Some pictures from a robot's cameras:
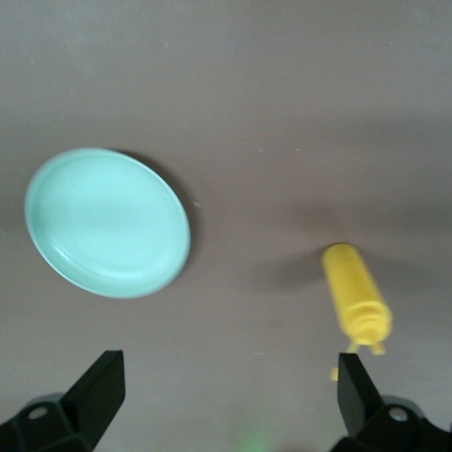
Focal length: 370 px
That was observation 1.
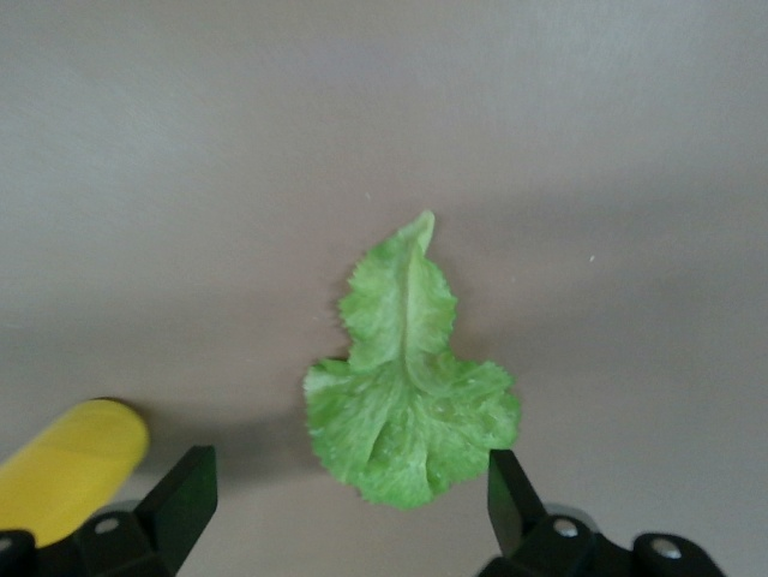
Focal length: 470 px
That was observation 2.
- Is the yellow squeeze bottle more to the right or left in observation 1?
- Right
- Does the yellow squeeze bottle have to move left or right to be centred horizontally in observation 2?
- Right
